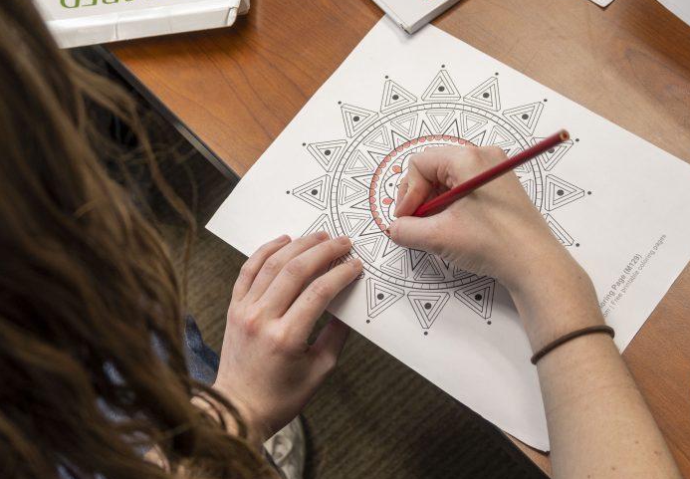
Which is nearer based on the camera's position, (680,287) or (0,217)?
(0,217)

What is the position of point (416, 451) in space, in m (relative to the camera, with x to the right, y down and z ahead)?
(0.11, 0.33, 1.14)

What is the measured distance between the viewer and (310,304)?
2.01 ft

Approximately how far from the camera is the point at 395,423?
1.16m

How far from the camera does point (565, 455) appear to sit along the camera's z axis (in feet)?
1.82

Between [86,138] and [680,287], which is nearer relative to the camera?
[86,138]

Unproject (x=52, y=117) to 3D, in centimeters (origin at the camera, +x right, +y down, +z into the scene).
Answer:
(-15, -6, 37)

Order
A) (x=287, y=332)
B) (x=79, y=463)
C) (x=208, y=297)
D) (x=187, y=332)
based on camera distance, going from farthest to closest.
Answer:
(x=208, y=297) → (x=187, y=332) → (x=287, y=332) → (x=79, y=463)

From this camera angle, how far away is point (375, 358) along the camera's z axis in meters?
1.20

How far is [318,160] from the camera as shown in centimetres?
68

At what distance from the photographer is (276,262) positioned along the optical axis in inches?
24.9

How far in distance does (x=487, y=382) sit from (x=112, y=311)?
0.31m

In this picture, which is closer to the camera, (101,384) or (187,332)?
(101,384)

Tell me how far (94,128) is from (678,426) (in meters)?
0.48

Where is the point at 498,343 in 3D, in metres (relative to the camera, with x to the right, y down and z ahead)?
(0.12, 0.08, 0.61)

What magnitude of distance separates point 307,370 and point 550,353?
0.21 m

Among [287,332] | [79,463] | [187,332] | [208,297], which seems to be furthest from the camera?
[208,297]

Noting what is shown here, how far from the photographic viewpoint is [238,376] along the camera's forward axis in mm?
635

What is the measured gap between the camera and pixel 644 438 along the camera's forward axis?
0.55 meters

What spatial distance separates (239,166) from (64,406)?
33 centimetres

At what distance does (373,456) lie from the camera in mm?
1145

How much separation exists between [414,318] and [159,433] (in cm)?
25

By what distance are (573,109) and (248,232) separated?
31 centimetres
